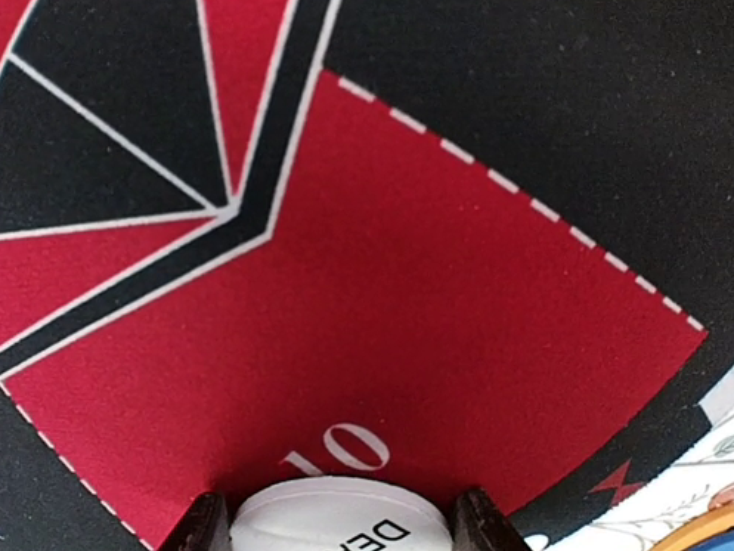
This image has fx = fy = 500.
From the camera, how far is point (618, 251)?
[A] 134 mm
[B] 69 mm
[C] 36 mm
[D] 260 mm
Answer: B
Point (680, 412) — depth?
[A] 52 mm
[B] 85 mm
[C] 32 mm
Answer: B
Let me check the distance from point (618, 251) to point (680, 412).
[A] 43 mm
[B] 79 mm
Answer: A
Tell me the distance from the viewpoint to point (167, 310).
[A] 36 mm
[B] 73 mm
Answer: B
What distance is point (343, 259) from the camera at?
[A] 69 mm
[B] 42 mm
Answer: A
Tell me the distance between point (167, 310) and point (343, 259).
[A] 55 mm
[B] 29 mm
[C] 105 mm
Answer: B
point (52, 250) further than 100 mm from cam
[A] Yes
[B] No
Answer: B
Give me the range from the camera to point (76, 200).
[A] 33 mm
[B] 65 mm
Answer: B
